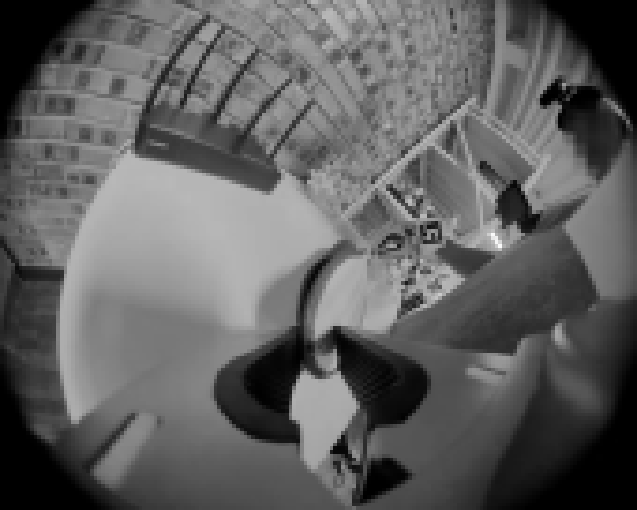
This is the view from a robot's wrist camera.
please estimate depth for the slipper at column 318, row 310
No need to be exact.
94 mm
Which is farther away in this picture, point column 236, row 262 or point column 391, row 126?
Point column 391, row 126
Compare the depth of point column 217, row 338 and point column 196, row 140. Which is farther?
Point column 196, row 140
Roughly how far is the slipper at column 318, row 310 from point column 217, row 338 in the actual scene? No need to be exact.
77 mm
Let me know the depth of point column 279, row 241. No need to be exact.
217 mm
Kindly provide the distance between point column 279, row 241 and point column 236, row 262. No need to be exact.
84 mm
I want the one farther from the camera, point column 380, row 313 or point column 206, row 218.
Point column 380, row 313
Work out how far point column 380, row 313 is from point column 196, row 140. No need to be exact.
450 mm
